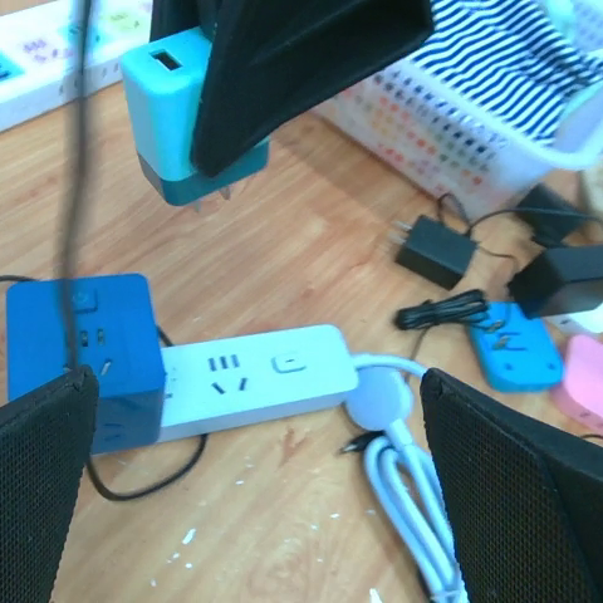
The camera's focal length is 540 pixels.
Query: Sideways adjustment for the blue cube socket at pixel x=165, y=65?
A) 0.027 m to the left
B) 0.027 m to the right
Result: A
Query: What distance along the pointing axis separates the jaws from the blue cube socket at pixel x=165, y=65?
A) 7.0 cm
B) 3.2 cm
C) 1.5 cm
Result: A
